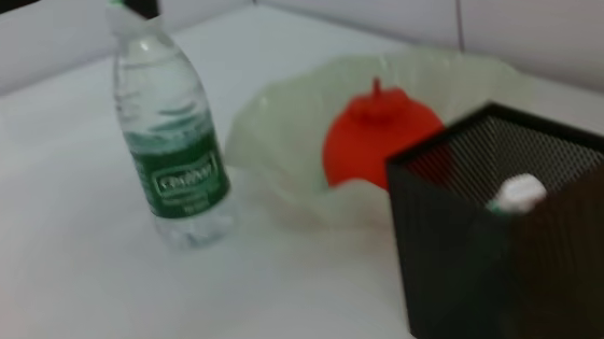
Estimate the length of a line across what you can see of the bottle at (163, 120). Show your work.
Physical size ≈ 5.9 cm
Endpoints: (123, 134), (209, 105)
Size in the image = √((209 − 123)² + (134 − 105)²) = 91 px
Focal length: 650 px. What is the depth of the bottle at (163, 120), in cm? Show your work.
Depth = focal length × physical size / size in the image = 650 × 5.9 / 91 = 42.1 cm
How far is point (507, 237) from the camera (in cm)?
25.0
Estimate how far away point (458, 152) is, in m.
0.33
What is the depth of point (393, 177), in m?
0.30
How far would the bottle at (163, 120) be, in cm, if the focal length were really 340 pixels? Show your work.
Depth = focal length × physical size / size in the image = 340 × 5.9 / 91 = 22.0 cm
